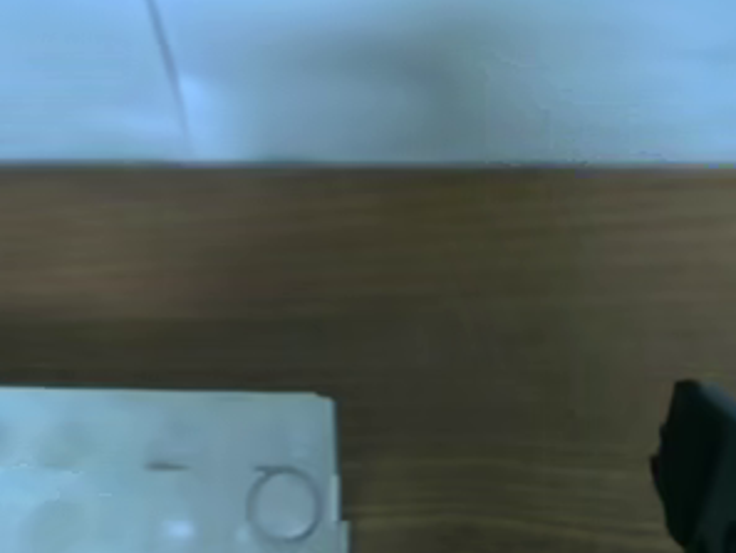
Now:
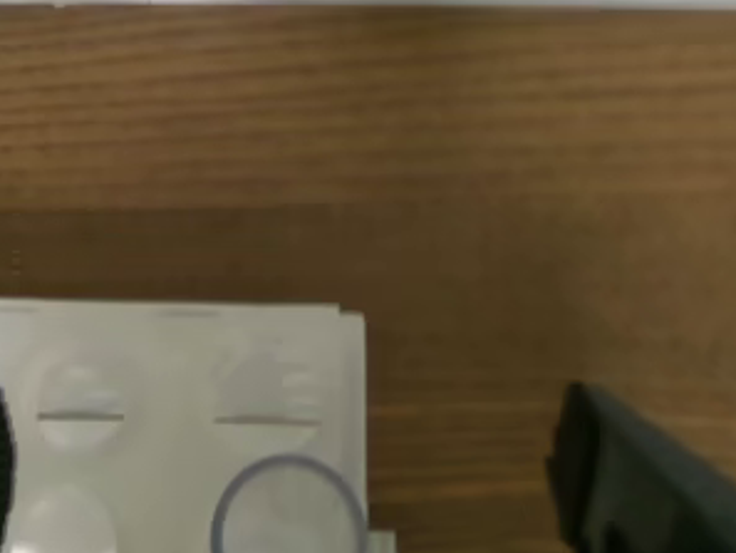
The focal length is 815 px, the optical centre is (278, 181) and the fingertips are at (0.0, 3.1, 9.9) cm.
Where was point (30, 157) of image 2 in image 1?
[111, 281]
